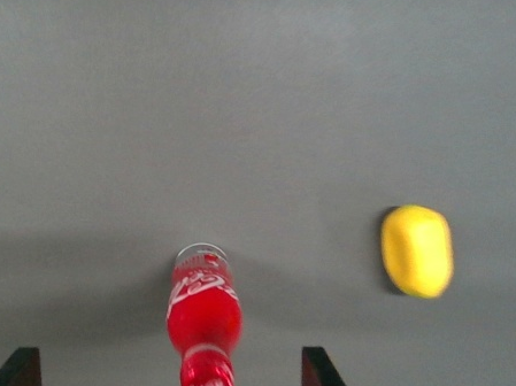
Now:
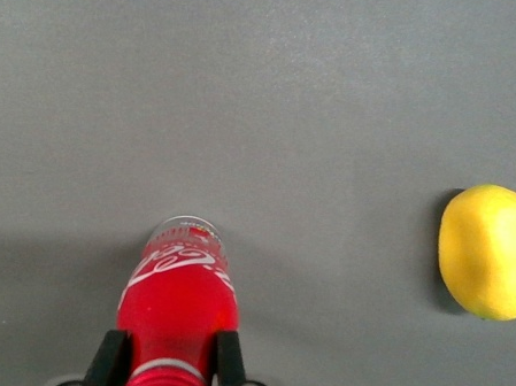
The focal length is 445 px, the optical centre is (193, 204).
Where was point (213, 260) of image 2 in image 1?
[222, 281]
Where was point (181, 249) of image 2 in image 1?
[201, 276]
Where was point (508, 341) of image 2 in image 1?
[440, 311]
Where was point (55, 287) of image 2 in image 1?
[111, 299]
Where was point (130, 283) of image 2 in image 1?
[173, 299]
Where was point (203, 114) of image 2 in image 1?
[207, 169]
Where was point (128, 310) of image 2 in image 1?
[175, 318]
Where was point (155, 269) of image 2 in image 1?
[188, 292]
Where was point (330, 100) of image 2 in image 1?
[297, 151]
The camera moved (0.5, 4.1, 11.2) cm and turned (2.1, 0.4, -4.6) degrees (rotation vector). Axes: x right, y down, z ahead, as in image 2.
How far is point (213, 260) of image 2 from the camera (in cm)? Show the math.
Same point in image 1: (222, 281)
Lens distortion: small
Without the rotation = (222, 281) rotated by (-2.1, -0.4, 4.6) degrees = (212, 300)
Shift in y = 300 − 260 = 40 px
Pixels from centre = 300 − 204 = 96 px
Depth = (focal length × move down − pixels from centre × move ahead) ÷ shift = (445 × 4.1 − 96 × 11.2) ÷ 40 = (1824.5 − 1075.2) ÷ 40 = 749.3 ÷ 40 = 18.7 cm
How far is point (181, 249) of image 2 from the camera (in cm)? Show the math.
Same point in image 1: (201, 276)
Lens distortion: small
Without the rotation = (201, 276) rotated by (-2.1, -0.4, 4.6) degrees = (191, 293)
Shift in y = 293 − 249 = 44 px
Pixels from centre = 293 − 204 = 89 px
Depth = (focal length × move down − pixels from centre × move ahead) ÷ shift = (445 × 4.1 − 89 × 11.2) ÷ 44 = (1824.5 − 996.8) ÷ 44 = 827.7 ÷ 44 = 18.8 cm
